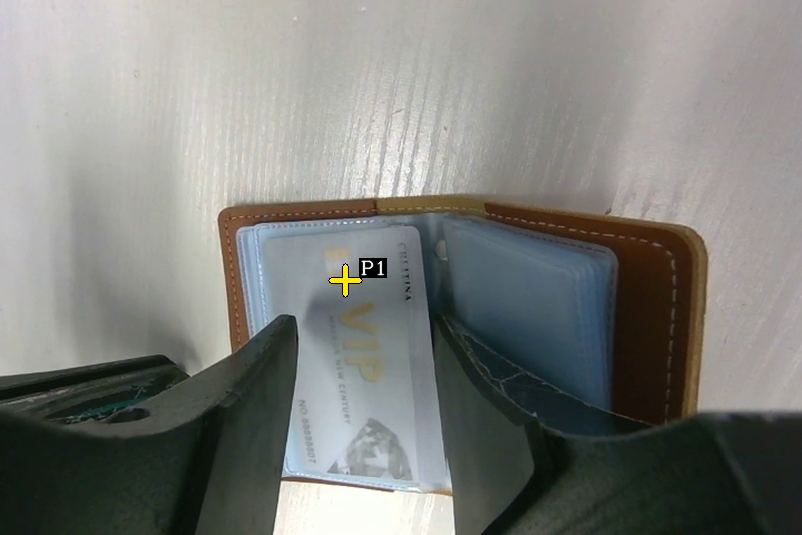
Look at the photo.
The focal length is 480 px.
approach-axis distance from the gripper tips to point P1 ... 1 cm
